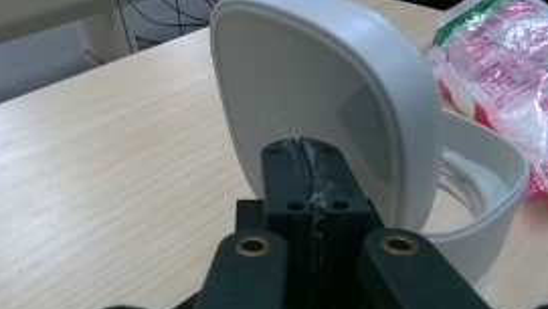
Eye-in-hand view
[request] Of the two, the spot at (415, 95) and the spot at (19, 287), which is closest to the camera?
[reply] The spot at (415, 95) sits closer.
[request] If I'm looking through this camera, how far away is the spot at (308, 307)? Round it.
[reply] About 3 inches from the camera.
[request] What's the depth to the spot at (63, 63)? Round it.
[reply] 83 inches from the camera.
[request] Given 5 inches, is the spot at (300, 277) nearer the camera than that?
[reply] Yep
